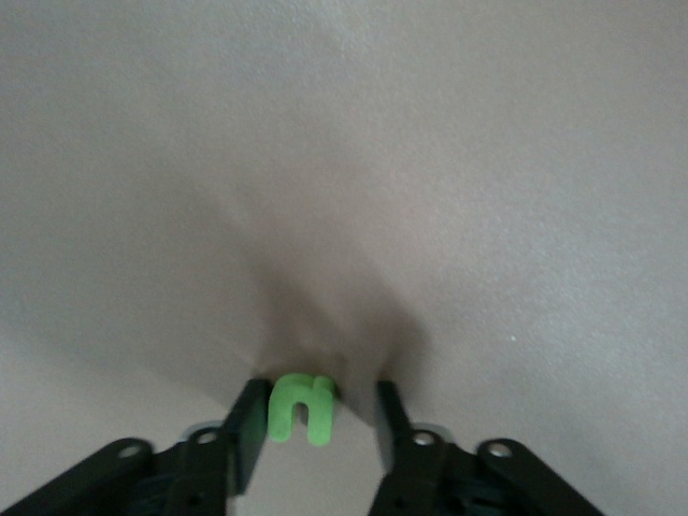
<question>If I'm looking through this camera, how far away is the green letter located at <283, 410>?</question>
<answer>14.8 centimeters</answer>
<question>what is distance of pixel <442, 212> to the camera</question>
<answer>13.8 centimeters</answer>
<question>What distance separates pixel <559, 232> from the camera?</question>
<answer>13.7 centimeters</answer>
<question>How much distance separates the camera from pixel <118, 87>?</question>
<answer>13.3 centimeters</answer>
